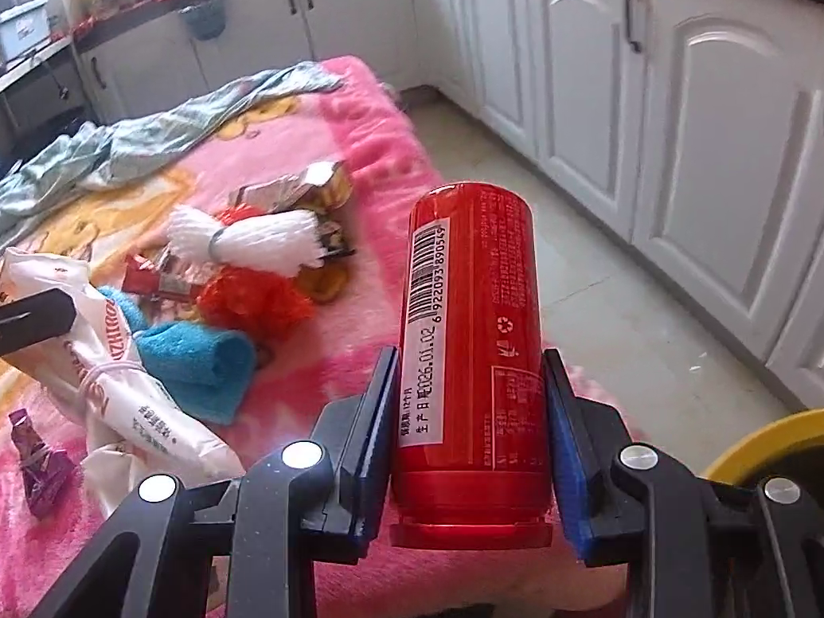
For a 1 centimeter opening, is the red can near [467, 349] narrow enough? no
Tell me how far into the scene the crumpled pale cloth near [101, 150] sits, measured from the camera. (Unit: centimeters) It's 57.0 centimeters away.
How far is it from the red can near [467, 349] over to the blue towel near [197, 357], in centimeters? I'd say 22.6 centimeters.
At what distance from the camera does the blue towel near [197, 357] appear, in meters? That's 0.252 meters.
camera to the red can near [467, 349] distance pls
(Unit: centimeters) Maybe 10.1 centimeters.
